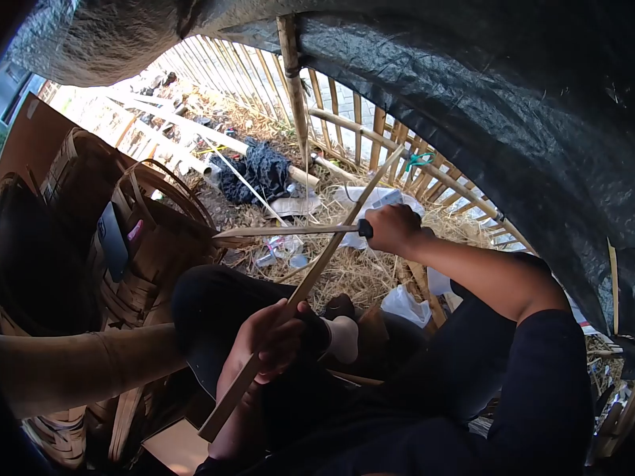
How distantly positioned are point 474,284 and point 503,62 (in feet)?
1.384

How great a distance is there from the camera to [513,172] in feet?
1.537

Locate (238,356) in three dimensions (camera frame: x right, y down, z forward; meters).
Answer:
(-0.101, 0.148, 0.268)

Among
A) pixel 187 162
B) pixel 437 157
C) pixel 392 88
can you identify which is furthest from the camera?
pixel 187 162

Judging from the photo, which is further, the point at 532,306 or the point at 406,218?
the point at 406,218

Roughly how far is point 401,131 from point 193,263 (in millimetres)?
775

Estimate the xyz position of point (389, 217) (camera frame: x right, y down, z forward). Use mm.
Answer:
(123, -36, 404)

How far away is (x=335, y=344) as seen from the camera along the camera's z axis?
56.3 centimetres

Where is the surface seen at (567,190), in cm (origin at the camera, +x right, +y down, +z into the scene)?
(52.4, -9.4, 29.9)

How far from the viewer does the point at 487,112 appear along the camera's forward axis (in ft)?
1.167

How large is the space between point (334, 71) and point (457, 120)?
429 millimetres

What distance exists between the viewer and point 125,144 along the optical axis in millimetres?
1628

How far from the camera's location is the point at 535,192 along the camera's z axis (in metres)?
0.443

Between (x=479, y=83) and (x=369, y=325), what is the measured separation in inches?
27.16

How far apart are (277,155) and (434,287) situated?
993mm

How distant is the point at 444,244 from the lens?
377mm

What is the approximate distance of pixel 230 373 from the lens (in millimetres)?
264

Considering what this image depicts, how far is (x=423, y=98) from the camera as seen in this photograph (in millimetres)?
455

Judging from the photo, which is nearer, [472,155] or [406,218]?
[406,218]

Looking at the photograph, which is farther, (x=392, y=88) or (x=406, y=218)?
(x=392, y=88)

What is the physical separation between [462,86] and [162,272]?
0.712m

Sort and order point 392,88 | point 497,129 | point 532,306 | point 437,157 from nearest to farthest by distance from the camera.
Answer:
point 532,306 < point 497,129 < point 392,88 < point 437,157

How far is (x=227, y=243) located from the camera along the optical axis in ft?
2.118
